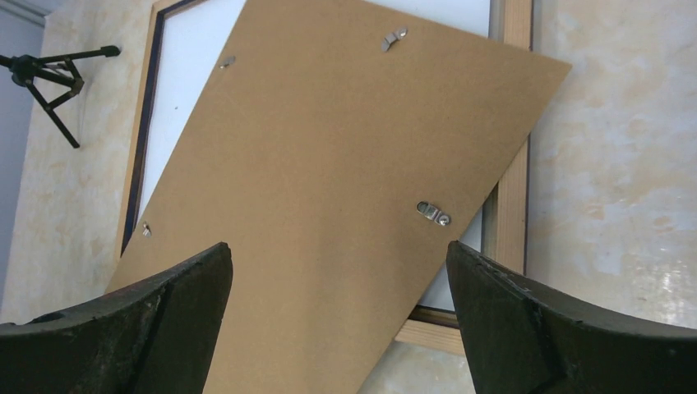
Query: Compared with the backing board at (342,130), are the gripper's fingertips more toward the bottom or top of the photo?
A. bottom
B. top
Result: A. bottom
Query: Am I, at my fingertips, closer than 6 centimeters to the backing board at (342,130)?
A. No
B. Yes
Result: A. No
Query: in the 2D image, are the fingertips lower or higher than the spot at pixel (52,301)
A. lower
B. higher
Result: B. higher
